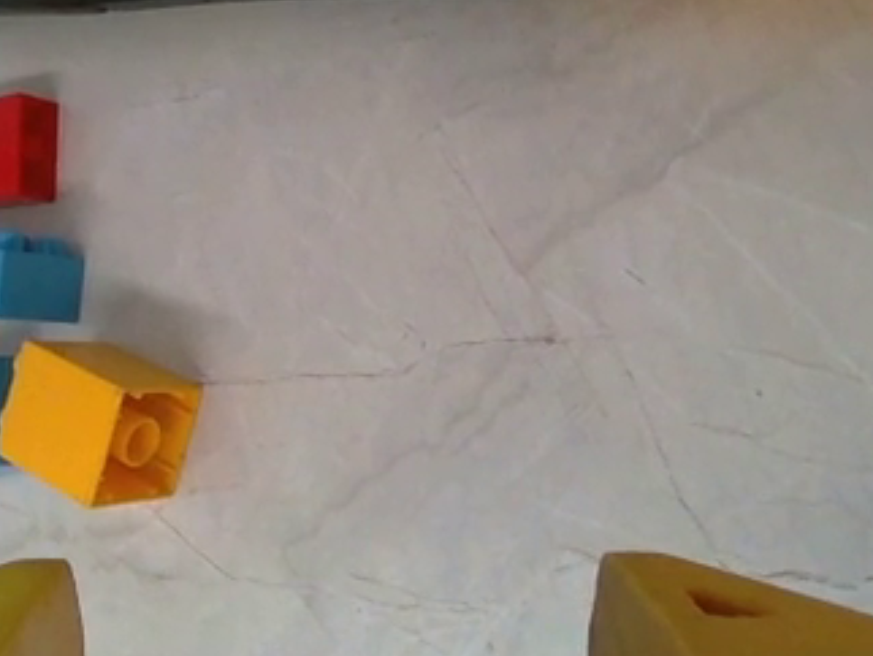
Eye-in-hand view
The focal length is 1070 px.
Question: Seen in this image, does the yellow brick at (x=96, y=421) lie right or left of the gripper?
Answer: Left.

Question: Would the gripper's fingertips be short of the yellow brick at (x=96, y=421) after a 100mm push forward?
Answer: Yes.

